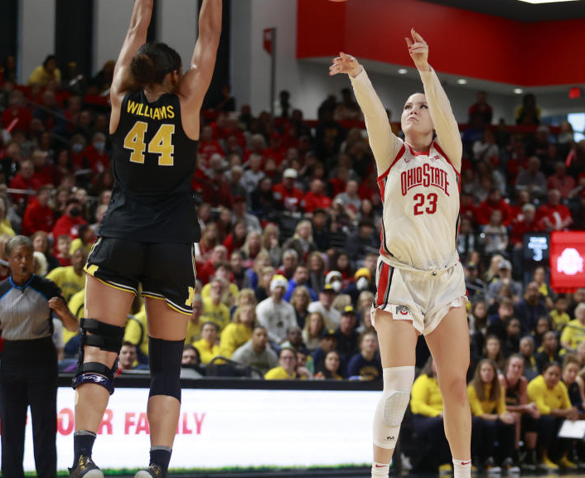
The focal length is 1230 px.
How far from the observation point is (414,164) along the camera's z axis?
662 cm

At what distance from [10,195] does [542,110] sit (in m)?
17.8

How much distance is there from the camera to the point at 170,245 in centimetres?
524

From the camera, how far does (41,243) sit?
520 inches

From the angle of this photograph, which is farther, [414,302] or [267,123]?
[267,123]

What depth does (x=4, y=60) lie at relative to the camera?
71.5 ft

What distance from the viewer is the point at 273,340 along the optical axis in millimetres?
13998

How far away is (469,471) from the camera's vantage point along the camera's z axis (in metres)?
6.60

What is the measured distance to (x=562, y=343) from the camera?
669 inches

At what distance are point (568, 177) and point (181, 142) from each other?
1870 centimetres

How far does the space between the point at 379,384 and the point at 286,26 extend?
46.9 feet

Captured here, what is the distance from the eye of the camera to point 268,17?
25162 mm

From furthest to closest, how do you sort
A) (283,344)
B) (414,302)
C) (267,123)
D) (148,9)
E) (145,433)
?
(267,123) > (283,344) > (145,433) > (414,302) > (148,9)

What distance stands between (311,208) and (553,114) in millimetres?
12792

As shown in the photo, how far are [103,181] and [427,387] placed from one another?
5.32 meters

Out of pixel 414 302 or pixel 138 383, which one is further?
pixel 138 383

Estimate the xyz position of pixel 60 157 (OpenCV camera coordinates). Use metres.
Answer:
(-3.14, -1.10, 16.66)

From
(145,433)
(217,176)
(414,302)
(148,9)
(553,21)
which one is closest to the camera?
(148,9)

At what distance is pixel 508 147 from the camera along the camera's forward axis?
2448cm

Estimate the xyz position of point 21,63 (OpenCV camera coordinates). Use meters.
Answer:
(-4.81, -3.12, 21.92)

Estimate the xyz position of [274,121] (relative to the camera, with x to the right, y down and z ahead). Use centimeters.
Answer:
(-33, -219, 2283)

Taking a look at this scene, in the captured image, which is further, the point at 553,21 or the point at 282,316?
the point at 553,21

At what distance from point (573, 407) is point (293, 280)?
3.77 meters
